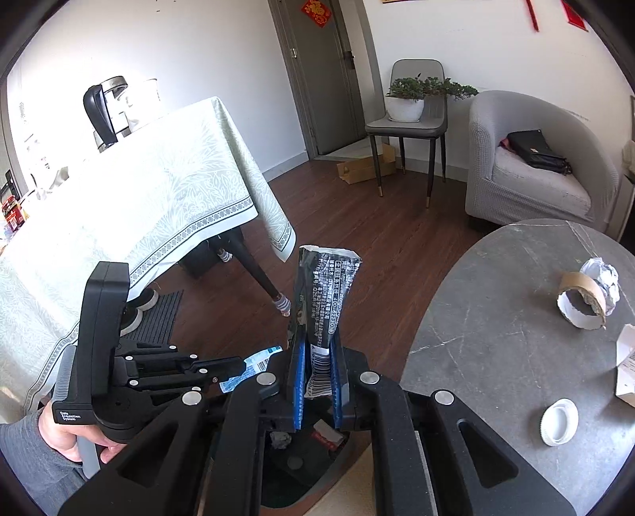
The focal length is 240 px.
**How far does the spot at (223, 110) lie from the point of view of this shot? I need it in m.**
Around 0.398 m.

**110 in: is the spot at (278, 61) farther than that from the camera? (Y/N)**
N.

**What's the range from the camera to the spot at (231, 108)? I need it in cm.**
148.5 cm from the camera.

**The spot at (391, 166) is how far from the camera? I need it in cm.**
Roughly 154.5 cm.

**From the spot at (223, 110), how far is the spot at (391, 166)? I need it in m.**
Straight line: 1.406 m.

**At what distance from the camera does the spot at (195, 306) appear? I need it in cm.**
Looks like 99.8 cm.

